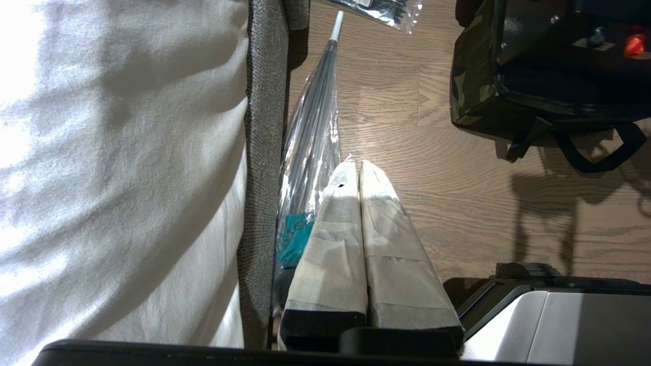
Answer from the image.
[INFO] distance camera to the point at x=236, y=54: 0.290 metres
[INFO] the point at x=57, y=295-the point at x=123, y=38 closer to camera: the point at x=57, y=295
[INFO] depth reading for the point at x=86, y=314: 0.140 metres
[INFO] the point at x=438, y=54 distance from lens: 0.682 metres
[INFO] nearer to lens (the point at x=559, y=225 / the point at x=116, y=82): the point at x=116, y=82
